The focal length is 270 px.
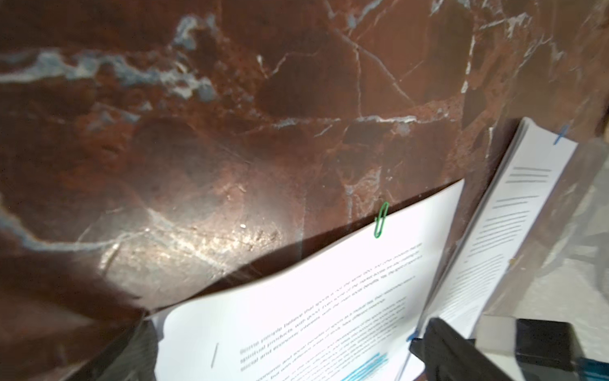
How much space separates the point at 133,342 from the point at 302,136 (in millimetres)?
83

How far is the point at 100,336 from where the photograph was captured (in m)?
0.086

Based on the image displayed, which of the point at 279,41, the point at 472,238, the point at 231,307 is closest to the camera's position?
the point at 279,41

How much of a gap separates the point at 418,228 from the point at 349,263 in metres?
0.065

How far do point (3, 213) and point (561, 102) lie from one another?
14.91 inches

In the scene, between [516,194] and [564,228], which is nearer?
[516,194]

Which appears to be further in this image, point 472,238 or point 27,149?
point 472,238

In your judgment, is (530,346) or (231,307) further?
(530,346)

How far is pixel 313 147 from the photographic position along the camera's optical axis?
10.7 cm

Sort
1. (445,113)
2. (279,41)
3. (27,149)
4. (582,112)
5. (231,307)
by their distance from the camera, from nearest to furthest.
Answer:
(27,149)
(279,41)
(231,307)
(445,113)
(582,112)

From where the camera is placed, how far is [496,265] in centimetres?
37.6

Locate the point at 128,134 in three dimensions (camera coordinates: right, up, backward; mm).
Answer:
(-46, 14, -68)

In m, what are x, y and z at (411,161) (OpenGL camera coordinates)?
(0.058, 0.015, -0.154)

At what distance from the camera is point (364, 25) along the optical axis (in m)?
0.098

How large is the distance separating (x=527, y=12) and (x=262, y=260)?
0.197m

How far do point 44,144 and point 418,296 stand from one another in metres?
0.263

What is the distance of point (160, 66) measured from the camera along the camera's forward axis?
0.215 ft

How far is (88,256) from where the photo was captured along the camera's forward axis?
0.074 metres

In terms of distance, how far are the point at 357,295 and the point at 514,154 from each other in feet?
0.550

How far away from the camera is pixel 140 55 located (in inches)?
2.46

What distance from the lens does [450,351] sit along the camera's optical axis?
0.084 meters

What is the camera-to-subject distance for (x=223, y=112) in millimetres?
80

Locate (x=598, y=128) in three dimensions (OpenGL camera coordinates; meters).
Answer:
(0.409, 0.082, -0.406)
